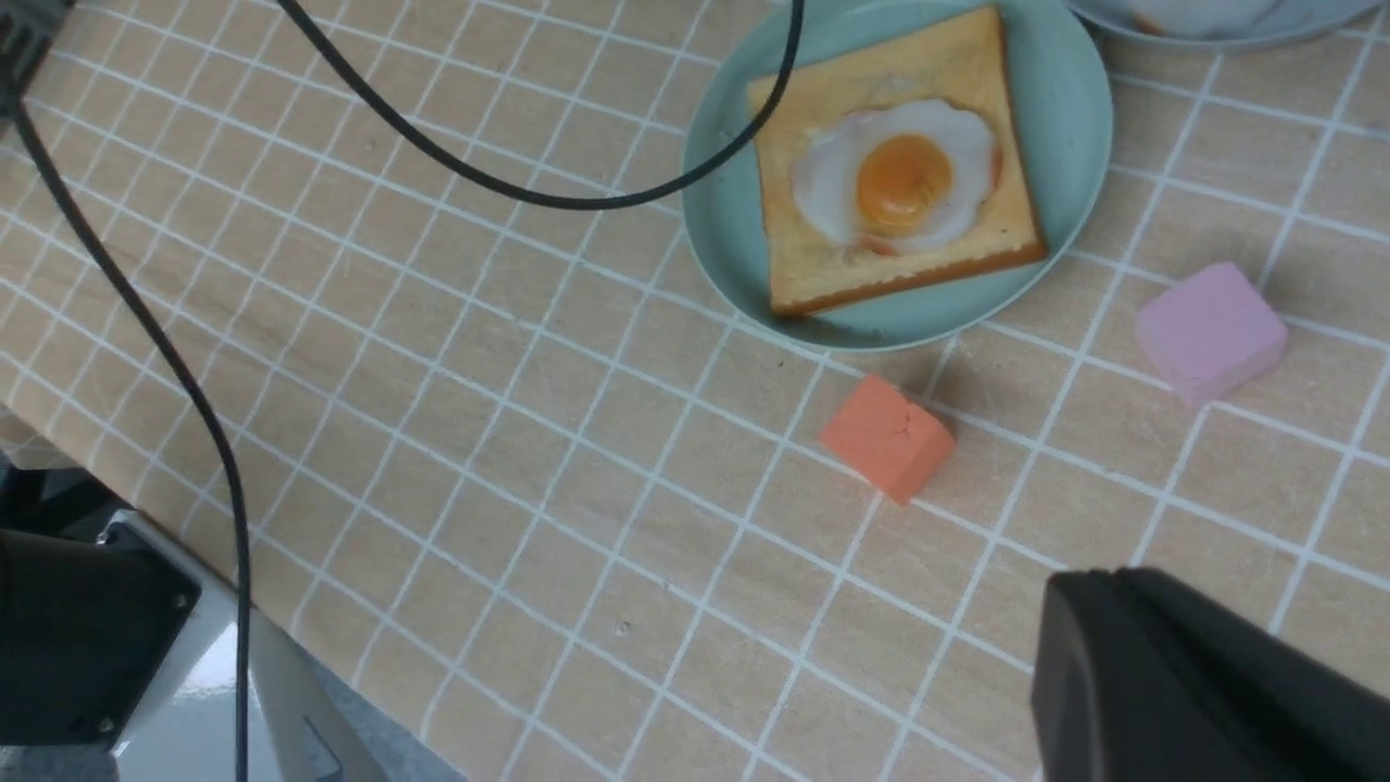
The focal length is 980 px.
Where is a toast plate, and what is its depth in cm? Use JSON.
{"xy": [1059, 85], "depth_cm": 41.6}
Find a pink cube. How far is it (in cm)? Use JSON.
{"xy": [1213, 335], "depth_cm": 33.9}
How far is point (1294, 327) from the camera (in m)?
0.36
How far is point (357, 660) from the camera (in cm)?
47.7
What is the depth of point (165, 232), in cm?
61.8
